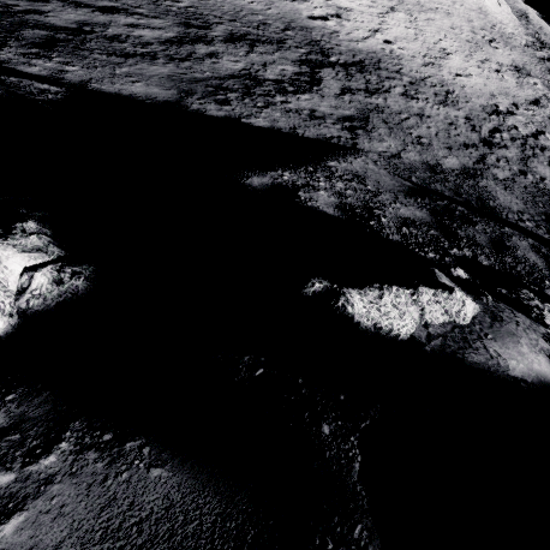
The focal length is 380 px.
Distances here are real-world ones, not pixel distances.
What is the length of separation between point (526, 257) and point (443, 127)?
8.00 meters

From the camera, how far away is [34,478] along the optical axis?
4.45ft

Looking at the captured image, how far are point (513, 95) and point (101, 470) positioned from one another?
25156 mm

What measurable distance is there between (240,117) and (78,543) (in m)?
8.53

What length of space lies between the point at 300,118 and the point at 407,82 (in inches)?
318

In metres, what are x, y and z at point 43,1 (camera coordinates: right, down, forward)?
(-5.67, -6.80, 10.73)

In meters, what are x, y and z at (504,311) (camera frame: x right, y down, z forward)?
(1.77, 0.28, 2.75)

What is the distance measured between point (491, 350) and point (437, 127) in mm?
12139

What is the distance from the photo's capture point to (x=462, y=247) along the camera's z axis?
568cm

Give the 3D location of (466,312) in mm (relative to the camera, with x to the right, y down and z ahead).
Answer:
(1254, 248, 2359)

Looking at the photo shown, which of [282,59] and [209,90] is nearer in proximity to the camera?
[209,90]

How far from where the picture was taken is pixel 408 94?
14.0m

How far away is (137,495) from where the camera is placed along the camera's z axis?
138 centimetres

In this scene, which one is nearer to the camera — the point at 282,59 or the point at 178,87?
the point at 178,87

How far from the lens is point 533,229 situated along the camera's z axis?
25.0 feet

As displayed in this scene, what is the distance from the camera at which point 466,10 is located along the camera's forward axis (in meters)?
29.2

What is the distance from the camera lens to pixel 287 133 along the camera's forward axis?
8666mm

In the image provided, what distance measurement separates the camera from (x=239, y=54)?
11.9 metres

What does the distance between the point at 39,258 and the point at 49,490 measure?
82 centimetres

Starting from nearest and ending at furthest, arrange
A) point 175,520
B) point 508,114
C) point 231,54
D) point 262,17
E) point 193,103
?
point 175,520, point 193,103, point 231,54, point 262,17, point 508,114

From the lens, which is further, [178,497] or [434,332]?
[434,332]

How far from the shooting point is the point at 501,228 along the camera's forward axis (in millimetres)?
7072

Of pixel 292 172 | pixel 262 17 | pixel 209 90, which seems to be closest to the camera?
pixel 292 172
